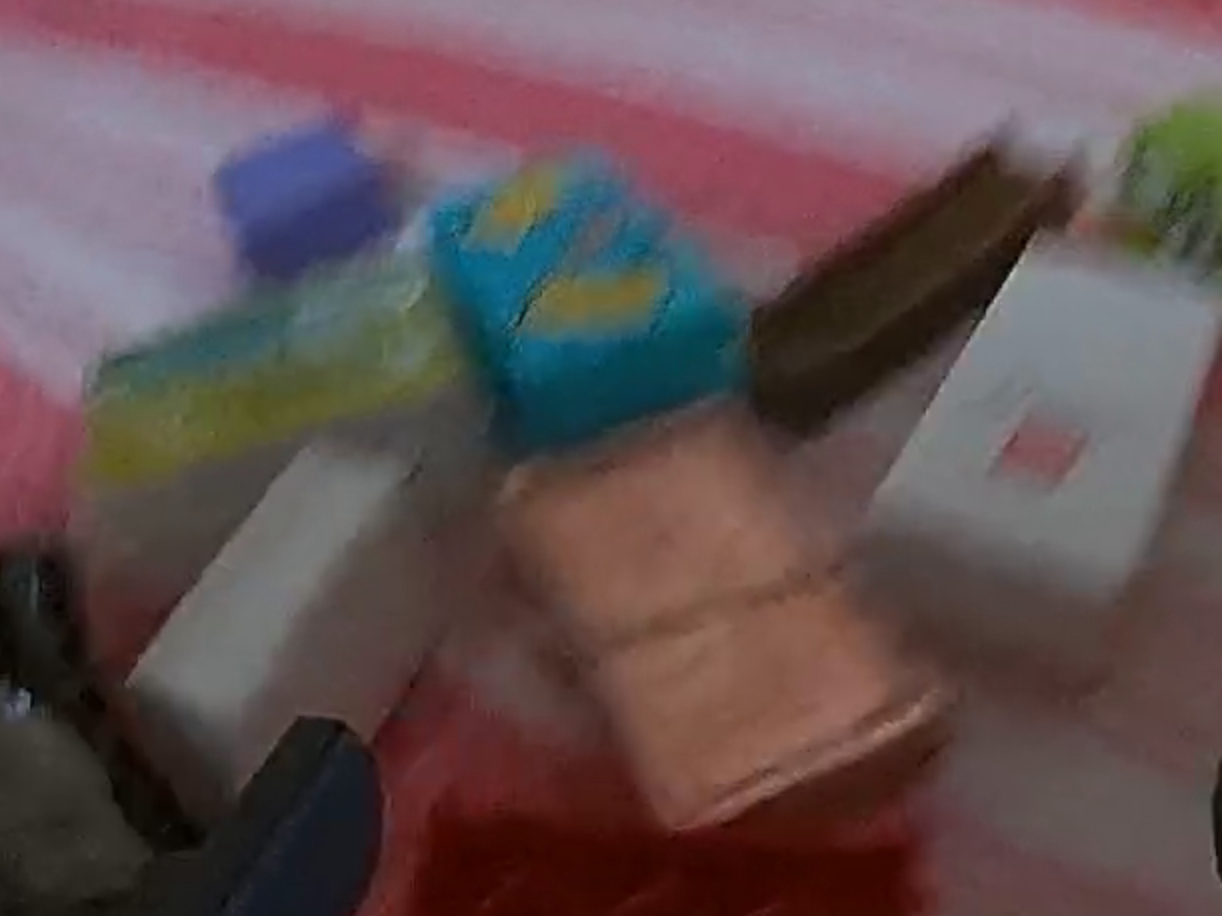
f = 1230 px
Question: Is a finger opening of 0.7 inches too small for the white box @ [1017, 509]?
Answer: Yep

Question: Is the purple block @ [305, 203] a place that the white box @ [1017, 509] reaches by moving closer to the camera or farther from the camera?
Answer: farther

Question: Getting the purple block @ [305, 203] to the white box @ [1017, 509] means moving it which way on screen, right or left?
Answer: right

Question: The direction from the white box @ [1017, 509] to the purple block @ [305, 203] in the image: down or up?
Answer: up

